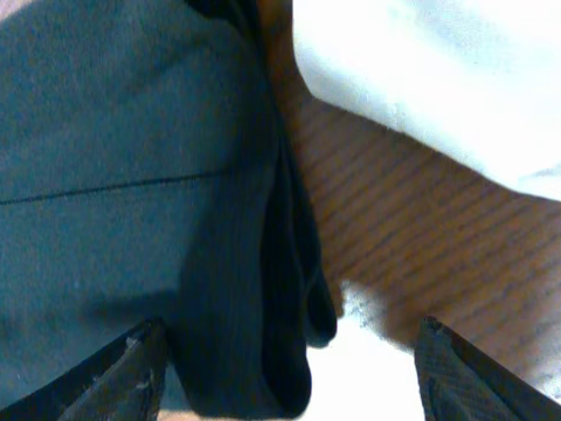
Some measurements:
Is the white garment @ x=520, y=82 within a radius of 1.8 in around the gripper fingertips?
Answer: Nope
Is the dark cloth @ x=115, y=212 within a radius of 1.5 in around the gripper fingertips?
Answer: Nope
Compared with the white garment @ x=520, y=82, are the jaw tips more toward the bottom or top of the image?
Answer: Bottom
